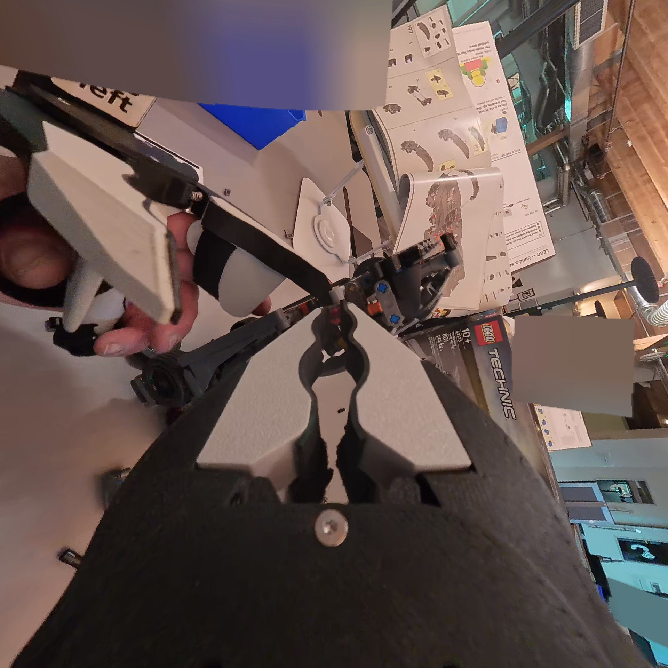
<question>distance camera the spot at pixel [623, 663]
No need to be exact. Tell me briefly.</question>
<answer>Around 4 cm.</answer>
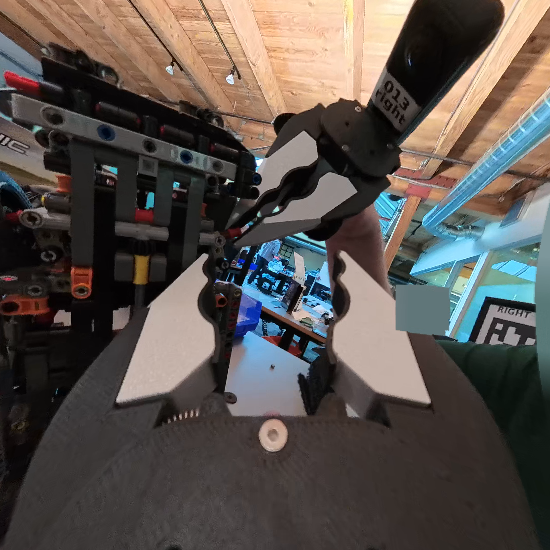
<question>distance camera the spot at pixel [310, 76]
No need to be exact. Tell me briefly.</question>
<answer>Around 307 cm.</answer>
